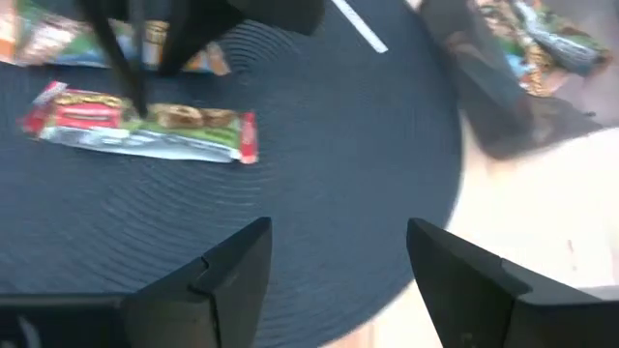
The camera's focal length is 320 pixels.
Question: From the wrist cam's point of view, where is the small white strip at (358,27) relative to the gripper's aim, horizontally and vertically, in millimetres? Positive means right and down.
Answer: [+32, -82]

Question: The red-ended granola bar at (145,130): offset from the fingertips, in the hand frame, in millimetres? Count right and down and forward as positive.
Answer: [-111, -15, +93]

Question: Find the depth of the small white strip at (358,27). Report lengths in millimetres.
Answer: 281

